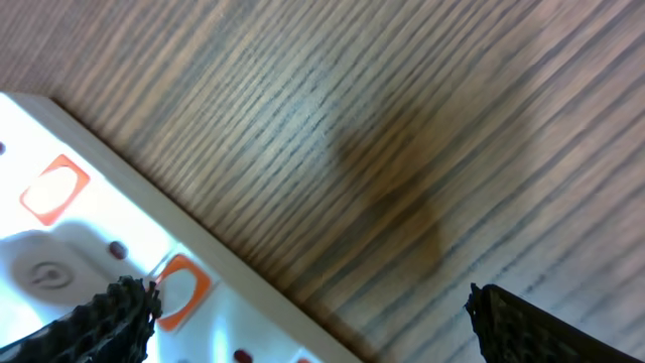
1. The surface at 613,136 is how far from the camera? Answer in cm.
10.5 cm
2. Could you estimate how far the surface at 109,78 is from the camera? Answer in cm.
12.9 cm
3. The surface at 25,101 is less than 7 cm from camera, true? Answer yes or no.
no
4. How far away does the surface at 41,45 sit from the point where this was shot? Answer in cm.
13.2 cm
5. Estimate the real-world distance between the surface at 45,293 and the surface at 338,205. Answer in cm.
8.8 cm
6. Less than 3.6 cm between the lens and the surface at 45,293? Answer yes or no.
no
7. Report the depth value at the surface at 338,205. Answer in cm.
12.1 cm
8. Estimate the distance between the camera and the surface at 131,197. Answer in cm.
11.5 cm
